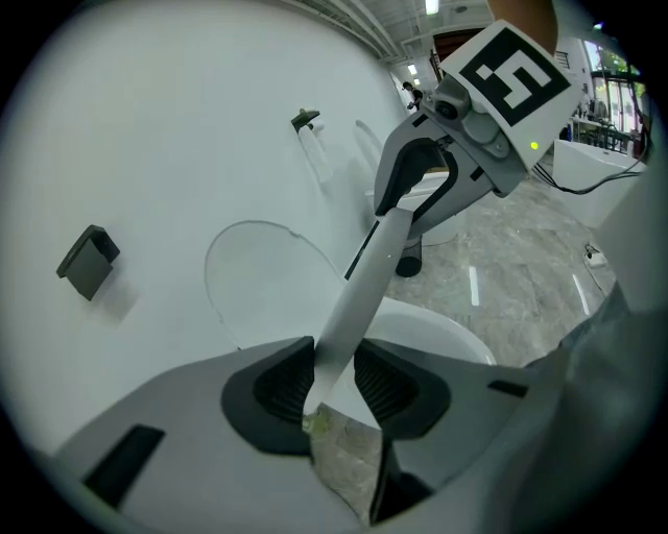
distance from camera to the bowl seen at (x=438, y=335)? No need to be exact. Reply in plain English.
From the viewpoint of this photo, the bowl seen at (x=438, y=335) is 377 mm away.
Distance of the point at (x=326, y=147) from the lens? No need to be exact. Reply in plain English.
From where the picture was taken, the point at (x=326, y=147) is about 908 mm away.
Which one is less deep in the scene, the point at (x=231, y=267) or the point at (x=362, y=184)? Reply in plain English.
Between the point at (x=231, y=267) and the point at (x=362, y=184), the one more in the foreground is the point at (x=231, y=267).
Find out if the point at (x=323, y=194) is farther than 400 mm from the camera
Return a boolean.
True
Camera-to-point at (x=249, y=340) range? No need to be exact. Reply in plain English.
The scene depth at the point at (x=249, y=340) is 325 mm.
